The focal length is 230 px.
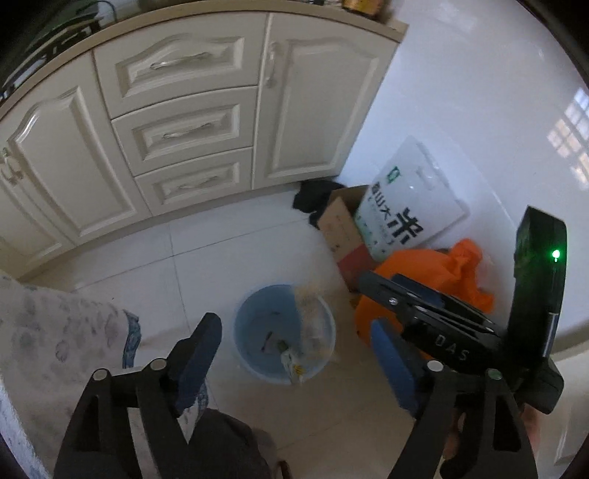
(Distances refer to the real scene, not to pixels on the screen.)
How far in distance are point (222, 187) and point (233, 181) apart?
0.033 meters

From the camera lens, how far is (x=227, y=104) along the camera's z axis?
0.317 m

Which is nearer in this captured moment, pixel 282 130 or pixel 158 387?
pixel 158 387

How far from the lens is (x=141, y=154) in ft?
1.129

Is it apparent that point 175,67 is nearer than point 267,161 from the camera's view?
Yes

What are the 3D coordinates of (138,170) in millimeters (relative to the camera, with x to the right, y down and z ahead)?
(-316, -157, 376)

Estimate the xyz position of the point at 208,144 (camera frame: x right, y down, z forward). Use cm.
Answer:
(-16.1, -19.2, 38.5)

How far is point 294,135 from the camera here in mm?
419

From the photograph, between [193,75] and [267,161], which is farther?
[267,161]

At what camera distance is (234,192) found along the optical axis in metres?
0.541

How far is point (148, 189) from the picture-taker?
1.431 feet

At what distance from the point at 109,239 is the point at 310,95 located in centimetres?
68.5

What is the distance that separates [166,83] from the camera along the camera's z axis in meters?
0.241

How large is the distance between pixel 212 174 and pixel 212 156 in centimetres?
5.4

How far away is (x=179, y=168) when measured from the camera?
416 millimetres

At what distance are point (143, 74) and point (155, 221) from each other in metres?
0.431

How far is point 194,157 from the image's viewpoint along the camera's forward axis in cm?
40.4
